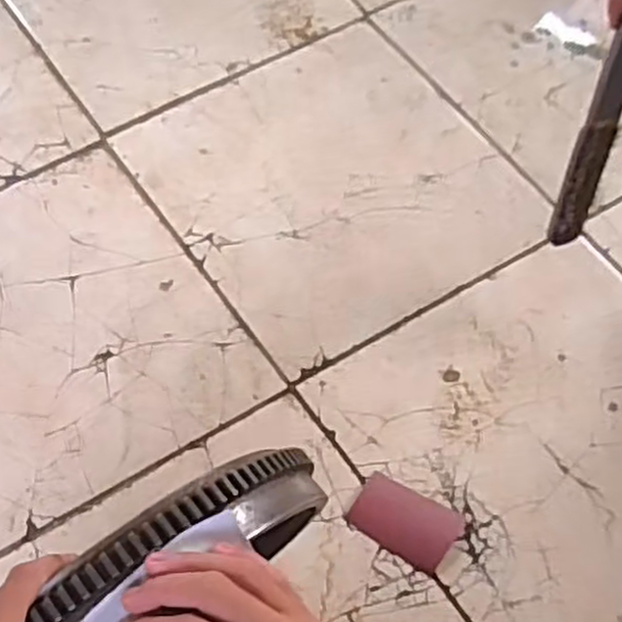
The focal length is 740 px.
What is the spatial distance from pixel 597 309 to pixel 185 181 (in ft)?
1.613

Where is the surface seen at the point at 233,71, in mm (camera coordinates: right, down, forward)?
(-111, -293, 1049)

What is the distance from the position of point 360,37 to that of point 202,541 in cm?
87.9

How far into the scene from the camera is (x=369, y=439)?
790mm

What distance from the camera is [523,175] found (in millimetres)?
1034

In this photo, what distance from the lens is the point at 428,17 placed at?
1.150 metres

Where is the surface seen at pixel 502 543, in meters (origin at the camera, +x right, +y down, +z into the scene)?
(0.187, 0.234, 0.756)

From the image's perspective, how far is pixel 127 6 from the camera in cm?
107.2

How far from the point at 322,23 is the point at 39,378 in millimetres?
631

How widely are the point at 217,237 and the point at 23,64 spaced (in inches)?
14.35

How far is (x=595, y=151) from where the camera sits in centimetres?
86.4

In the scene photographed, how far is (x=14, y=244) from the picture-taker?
85.5 cm

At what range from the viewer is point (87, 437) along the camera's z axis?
28.97 inches

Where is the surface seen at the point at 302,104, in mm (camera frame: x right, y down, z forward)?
(-23, -245, 1036)

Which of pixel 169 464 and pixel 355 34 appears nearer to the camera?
pixel 169 464

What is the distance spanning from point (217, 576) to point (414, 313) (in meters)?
0.582

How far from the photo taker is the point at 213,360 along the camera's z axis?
2.671 ft

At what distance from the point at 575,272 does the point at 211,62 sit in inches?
20.41

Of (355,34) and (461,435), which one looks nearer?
(461,435)

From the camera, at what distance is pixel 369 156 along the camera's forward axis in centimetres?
100.7
